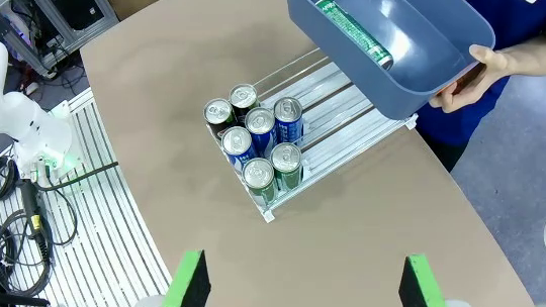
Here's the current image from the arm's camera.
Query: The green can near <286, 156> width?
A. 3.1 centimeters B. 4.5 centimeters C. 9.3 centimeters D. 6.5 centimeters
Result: B. 4.5 centimeters
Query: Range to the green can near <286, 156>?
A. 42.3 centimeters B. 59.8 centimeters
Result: B. 59.8 centimeters
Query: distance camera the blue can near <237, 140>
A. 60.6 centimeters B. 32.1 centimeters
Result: A. 60.6 centimeters
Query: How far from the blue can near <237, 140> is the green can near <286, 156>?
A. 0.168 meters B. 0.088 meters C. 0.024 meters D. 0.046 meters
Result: B. 0.088 meters
